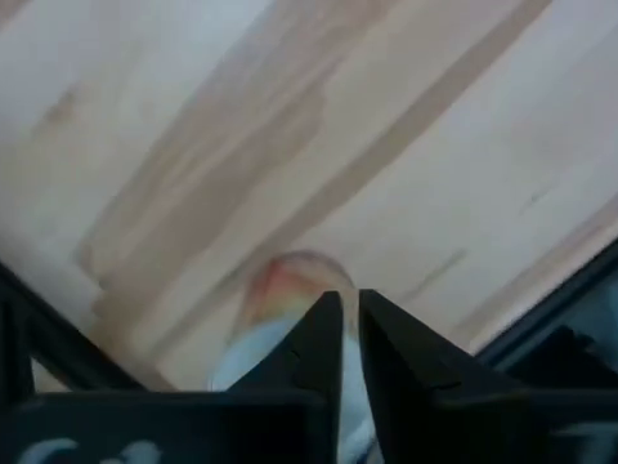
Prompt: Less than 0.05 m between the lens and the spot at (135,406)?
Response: Yes

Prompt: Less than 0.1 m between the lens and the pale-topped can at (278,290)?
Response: No

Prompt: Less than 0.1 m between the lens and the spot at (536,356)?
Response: No

